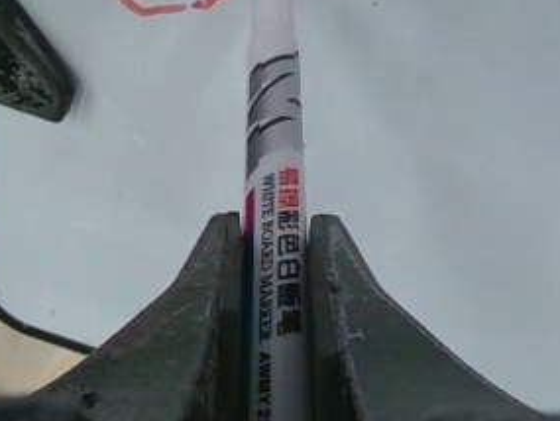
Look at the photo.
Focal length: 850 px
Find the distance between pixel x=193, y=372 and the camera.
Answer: 81 millimeters
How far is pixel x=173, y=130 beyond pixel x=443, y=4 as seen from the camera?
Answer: 43 millimeters
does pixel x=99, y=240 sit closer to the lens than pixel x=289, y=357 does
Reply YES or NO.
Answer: NO
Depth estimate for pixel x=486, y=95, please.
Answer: 199 millimeters
